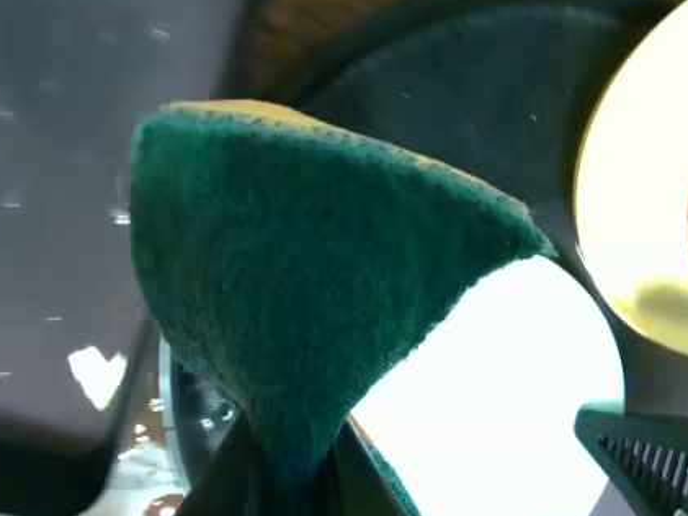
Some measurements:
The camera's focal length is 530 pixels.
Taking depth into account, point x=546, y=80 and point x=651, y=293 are 0.121 m apart.
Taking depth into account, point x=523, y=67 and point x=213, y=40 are 0.144 m apart.
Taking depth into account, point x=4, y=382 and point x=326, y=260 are 0.222 m apart.
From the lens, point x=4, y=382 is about 0.224 m away.
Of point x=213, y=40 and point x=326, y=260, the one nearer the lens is point x=326, y=260.
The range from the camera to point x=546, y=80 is 0.259 m.
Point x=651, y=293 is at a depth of 0.286 m.
